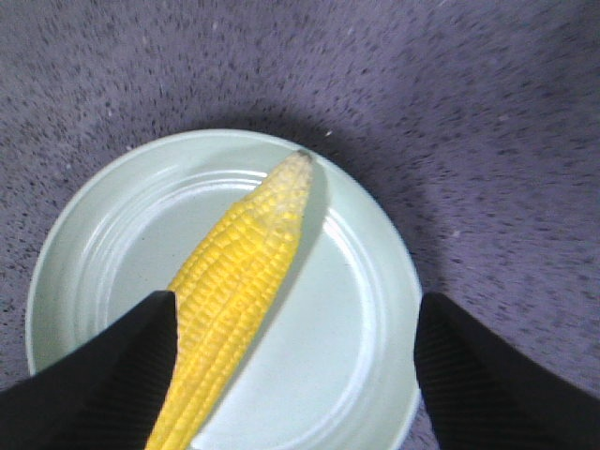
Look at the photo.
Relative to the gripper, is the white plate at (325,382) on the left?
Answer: no
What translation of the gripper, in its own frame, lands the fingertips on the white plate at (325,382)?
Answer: right by 0.014 m / down by 0.084 m / forward by 0.076 m
